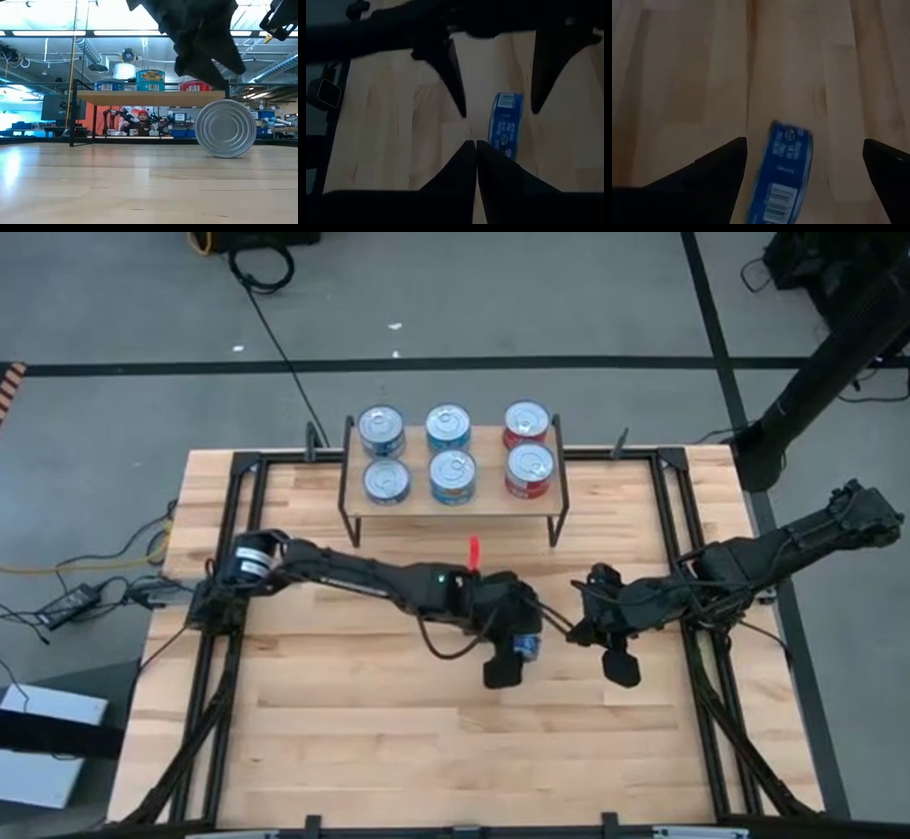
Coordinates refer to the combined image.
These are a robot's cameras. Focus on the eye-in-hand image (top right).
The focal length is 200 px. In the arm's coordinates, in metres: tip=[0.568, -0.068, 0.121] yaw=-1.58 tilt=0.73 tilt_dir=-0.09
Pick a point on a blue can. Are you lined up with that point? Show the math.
Blue can: pixel (781, 180)
Spot straight below the gripper: (793, 170)
Offset right in the image ≈ -0.014 m
Offset up in the image ≈ -0.015 m
Image right, in the arm's axes = (cos(yaw), sin(yaw)) = (cos(-1.58), sin(-1.58)) = (-0.009, -1.000)
Image up, in the arm's axes = (-sin(yaw), cos(yaw)) = (1.000, -0.009)
Move = offset right × image right + offset up × image up = -0.014 × (-0.009, -1.000) + (-0.015) × (1.000, -0.009) = (-0.015, 0.014) m
Target = tip + move = (0.568, -0.068) + (-0.015, 0.014) = (0.553, -0.054) m
Distance to move = √((-0.015)² + 0.014²) = 0.021 m
Lined up (within 0.02 m)? 0.021 ≥ 0.02, so no
